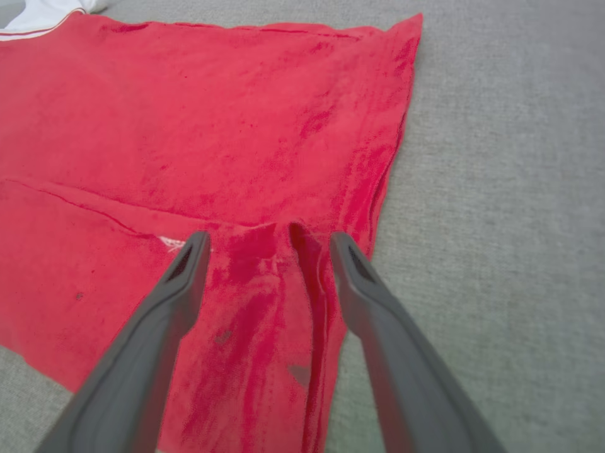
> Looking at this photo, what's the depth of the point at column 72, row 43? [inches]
9 in
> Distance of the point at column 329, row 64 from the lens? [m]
0.18 m
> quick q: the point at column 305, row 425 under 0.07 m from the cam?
no
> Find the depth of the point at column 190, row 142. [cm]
17 cm
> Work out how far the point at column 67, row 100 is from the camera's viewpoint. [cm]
20 cm
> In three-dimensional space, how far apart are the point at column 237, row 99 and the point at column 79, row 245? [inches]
5 in
